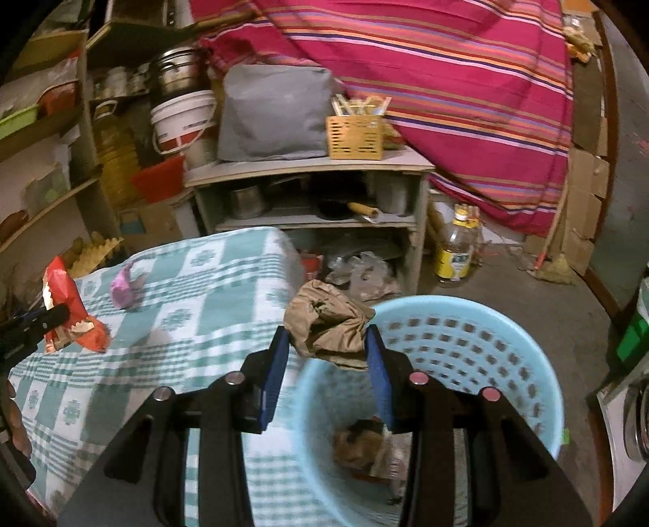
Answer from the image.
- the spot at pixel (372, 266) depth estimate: 36in
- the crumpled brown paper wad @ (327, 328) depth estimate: 5in
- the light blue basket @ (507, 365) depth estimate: 8in
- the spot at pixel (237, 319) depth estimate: 11in
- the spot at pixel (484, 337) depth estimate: 9in
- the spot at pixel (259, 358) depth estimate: 4in
